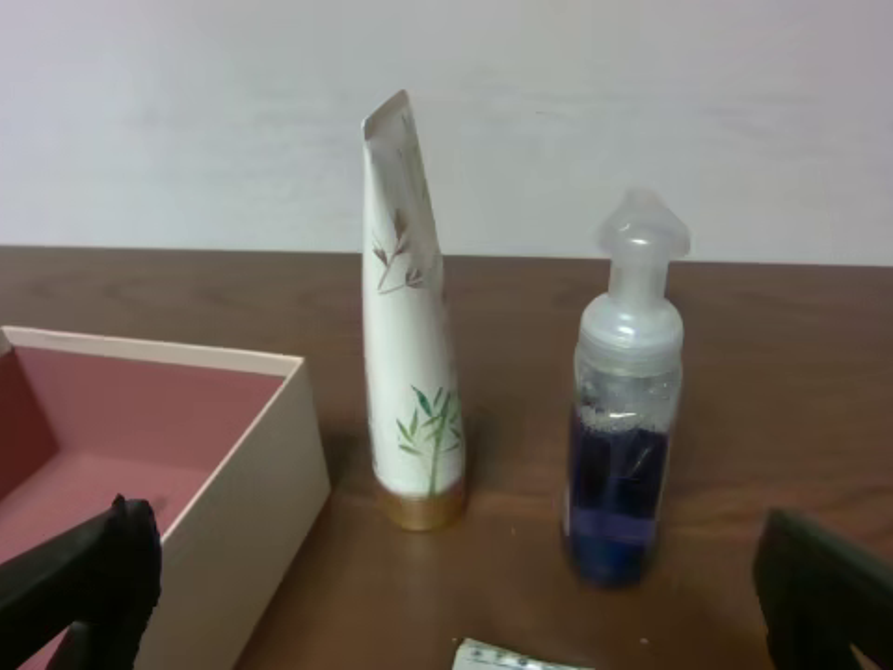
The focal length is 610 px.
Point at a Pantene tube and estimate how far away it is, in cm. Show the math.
Position in the image: (413, 406)
Opposite edges: (362, 316), (444, 307)
Apparent span = √((444 - 362)² + (316 - 307)²) = 82 px
Physical span ≈ 3.5 cm
Depth = focal length · physical span / apparent span = 610 · 3.5 / 82 = 26.0 cm
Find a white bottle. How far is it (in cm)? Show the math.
Position in the image: (633, 328)
Opposite edges: (575, 384), (677, 391)
Apparent span = √((677 - 575)² + (391 - 384)²) = 102 px
Physical span ≈ 4.0 cm
Depth = focal length · physical span / apparent span = 610 · 4.0 / 102 = 23.9 cm
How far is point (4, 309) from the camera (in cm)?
55.8
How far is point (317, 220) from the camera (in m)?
0.629
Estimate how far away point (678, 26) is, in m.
0.483
